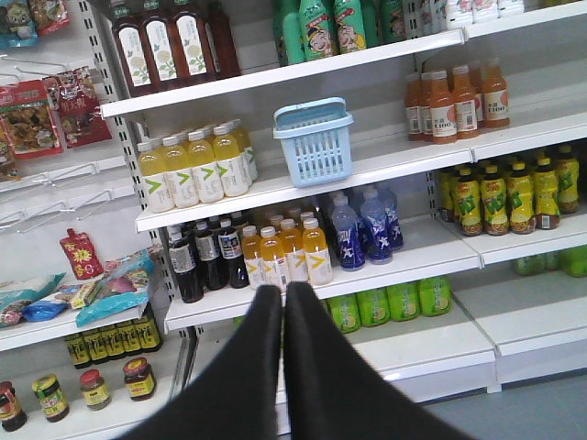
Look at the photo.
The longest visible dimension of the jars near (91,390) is 0.12 metres.
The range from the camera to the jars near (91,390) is 1.31 metres.
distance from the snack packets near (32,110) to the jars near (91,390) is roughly 0.83 metres
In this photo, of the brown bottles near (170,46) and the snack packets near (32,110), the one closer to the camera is the brown bottles.
